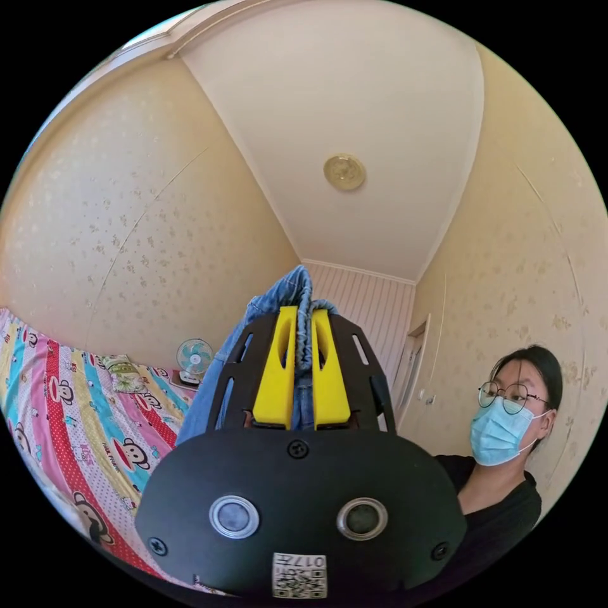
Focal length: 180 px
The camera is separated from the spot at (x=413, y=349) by 89 in.
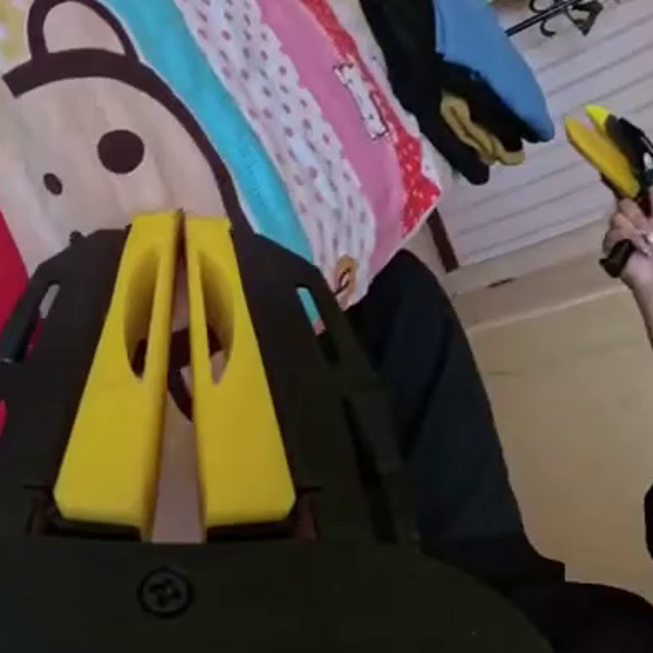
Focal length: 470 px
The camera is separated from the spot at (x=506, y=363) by 56 in.
